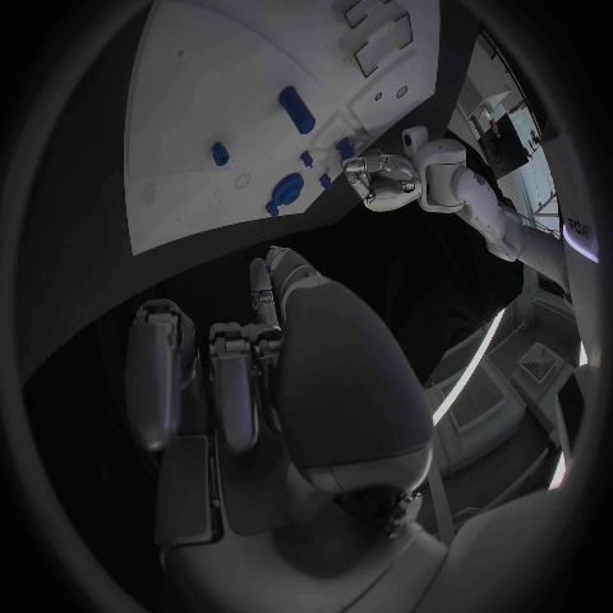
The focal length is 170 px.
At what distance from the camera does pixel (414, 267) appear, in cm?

around 93.4 cm

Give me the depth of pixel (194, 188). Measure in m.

around 0.155 m

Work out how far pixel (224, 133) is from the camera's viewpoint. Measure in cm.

around 11.0 cm

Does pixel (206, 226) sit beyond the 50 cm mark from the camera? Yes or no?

no

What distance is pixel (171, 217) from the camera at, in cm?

around 16.3 cm

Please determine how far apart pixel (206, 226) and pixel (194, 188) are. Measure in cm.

around 8.4 cm

